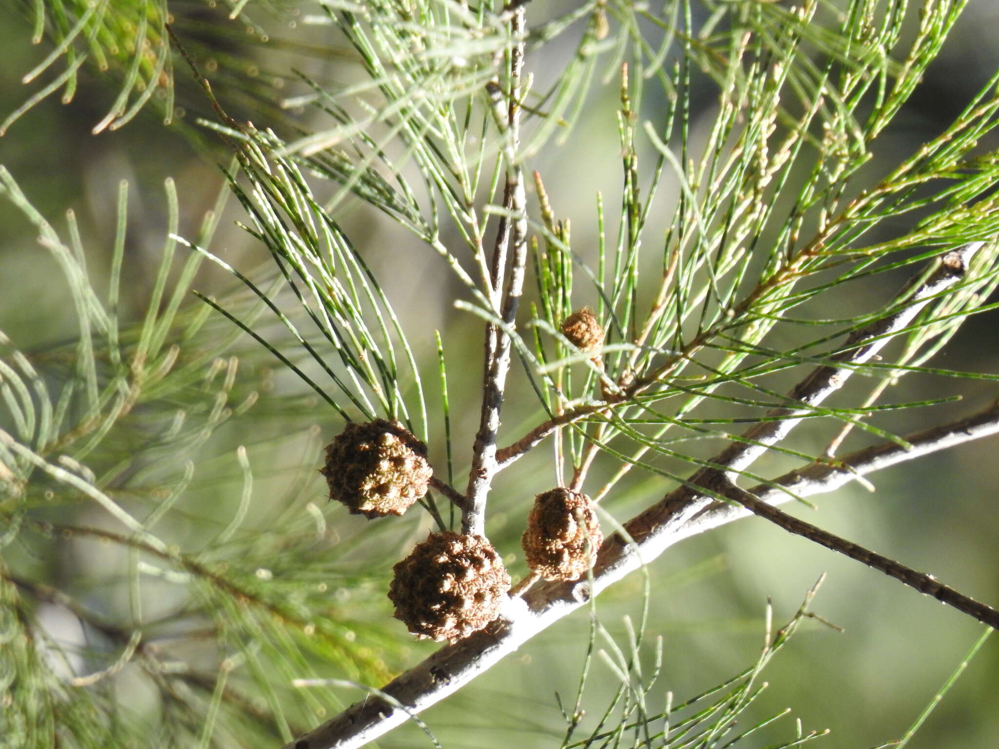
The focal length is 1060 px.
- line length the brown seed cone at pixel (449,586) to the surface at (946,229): 2.8 inches.
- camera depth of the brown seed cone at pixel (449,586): 5.0 inches.
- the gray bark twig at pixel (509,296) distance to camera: 4.8 inches.
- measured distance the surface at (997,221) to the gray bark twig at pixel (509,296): 2.1 inches.
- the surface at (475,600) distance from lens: 5.0 inches.
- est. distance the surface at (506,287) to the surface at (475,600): 1.5 inches.
